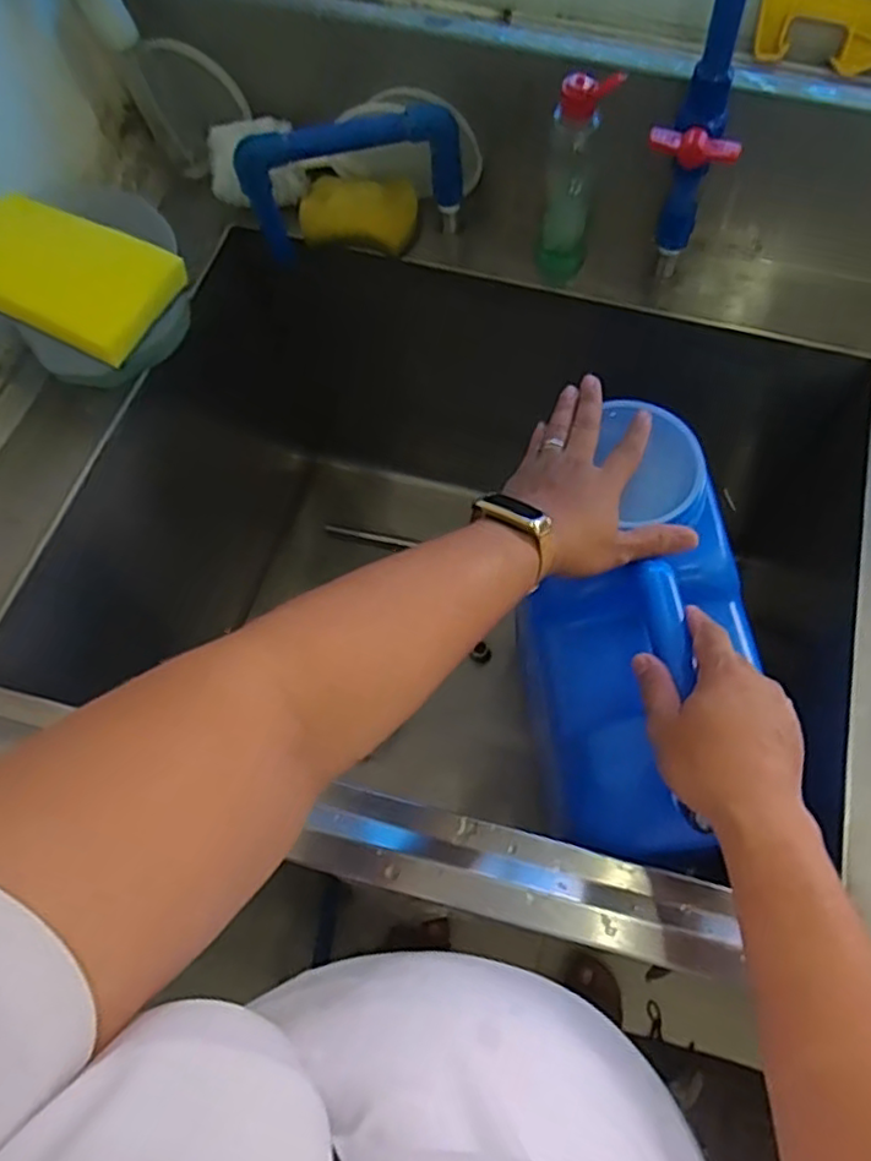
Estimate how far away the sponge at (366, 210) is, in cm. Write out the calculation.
Edges: (298, 212), (418, 218)
Physical size ~ 11.0 cm
Size in the image = sqrt((418 - 298)**2 + (218 - 212)**2) = 120 px
Focal length ~ 750 px
Distance = focal length * physical size / size in the image = 750 * 11.0 / 120 = 68.8 cm
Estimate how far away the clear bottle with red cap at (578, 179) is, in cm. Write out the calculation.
Edges: (594, 77), (546, 279)
Physical size ~ 17.4 cm
Size in the image = sqrt((594 - 546)**2 + (279 - 77)**2) = 208 px
Distance = focal length * physical size / size in the image = 750 * 17.4 / 208 = 62.7 cm
